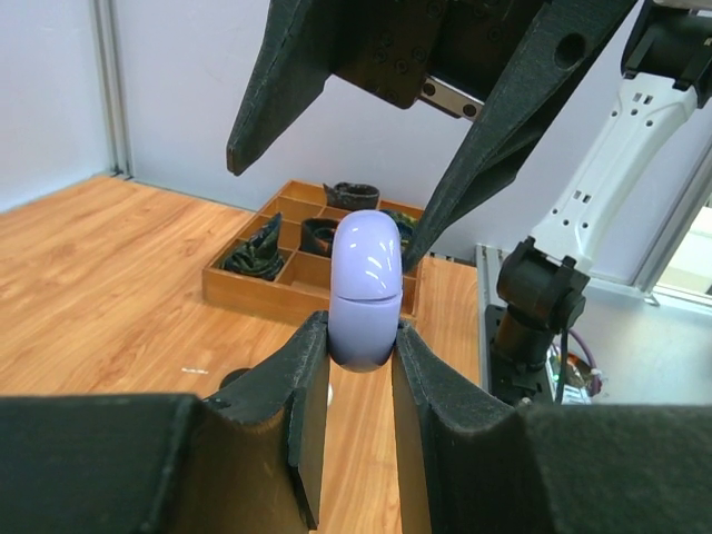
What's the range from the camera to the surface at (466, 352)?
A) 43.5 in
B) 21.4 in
B
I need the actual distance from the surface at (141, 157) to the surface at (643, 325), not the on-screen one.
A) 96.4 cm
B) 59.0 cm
A
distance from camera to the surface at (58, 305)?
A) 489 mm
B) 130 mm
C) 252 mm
A
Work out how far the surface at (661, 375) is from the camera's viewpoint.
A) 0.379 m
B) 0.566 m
B
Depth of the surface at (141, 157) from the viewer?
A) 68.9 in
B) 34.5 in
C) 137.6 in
B
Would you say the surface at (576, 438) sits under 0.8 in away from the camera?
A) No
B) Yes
A
